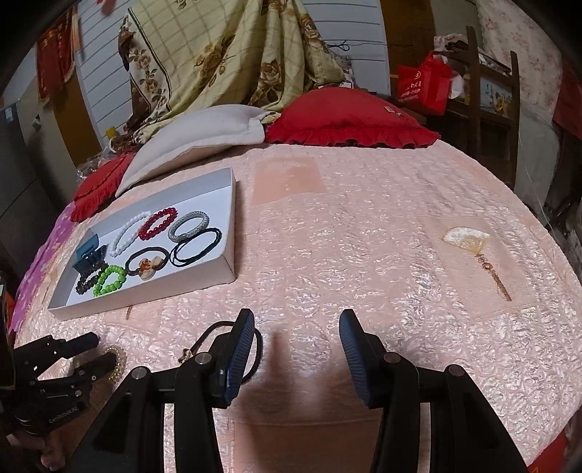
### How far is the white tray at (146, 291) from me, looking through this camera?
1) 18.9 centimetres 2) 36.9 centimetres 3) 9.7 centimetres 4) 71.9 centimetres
1

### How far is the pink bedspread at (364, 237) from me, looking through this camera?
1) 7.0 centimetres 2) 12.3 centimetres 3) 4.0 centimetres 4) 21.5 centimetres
4

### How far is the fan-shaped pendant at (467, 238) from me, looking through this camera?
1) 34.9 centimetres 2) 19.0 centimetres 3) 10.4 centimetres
2

